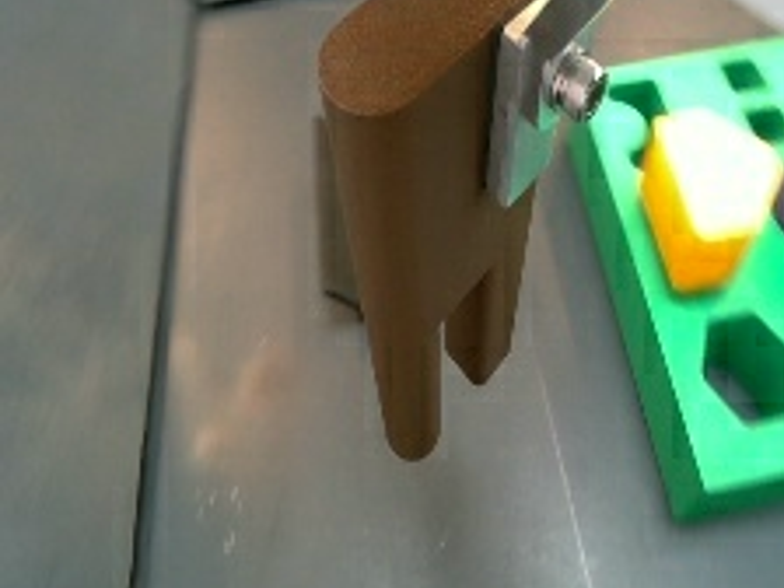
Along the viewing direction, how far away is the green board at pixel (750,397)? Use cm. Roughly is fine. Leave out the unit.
33
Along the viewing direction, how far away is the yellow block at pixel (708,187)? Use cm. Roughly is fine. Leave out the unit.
29
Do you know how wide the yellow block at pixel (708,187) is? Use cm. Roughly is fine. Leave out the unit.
7
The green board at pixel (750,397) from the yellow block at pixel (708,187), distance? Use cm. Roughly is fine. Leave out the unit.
11
